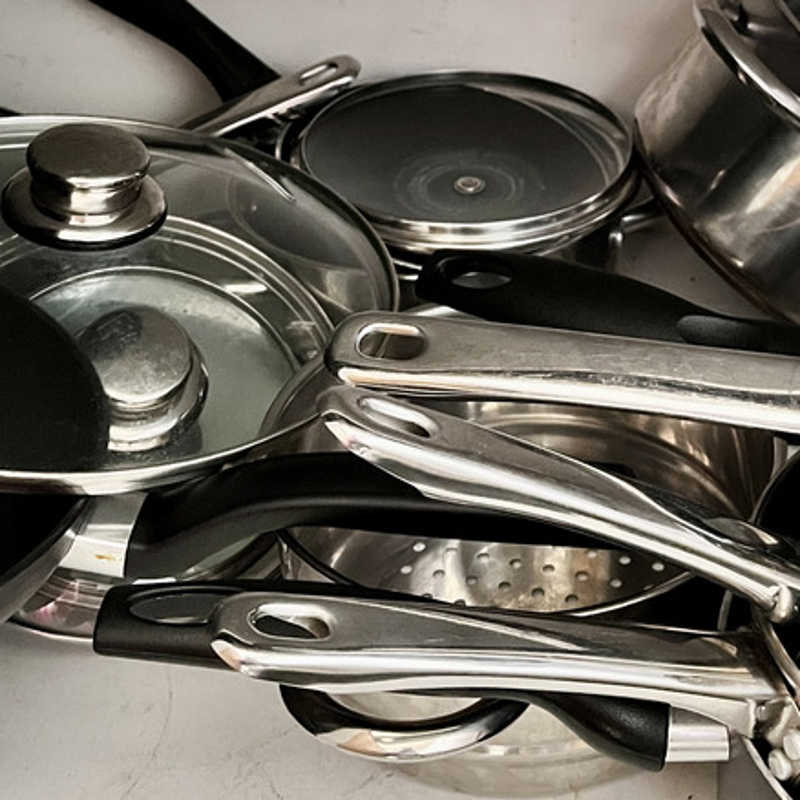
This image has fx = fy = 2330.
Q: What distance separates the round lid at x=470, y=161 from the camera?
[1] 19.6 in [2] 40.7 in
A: 2
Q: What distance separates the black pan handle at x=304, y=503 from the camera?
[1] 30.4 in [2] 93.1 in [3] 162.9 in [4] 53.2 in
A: 1
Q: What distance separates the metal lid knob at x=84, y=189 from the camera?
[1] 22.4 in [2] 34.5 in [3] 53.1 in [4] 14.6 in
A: 2
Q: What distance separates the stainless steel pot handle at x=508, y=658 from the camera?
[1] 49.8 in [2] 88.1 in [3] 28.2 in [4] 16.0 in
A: 3
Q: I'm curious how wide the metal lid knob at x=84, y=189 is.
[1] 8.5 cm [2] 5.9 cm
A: 2
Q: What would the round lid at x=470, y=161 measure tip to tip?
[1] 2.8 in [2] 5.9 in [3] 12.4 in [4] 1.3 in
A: 2
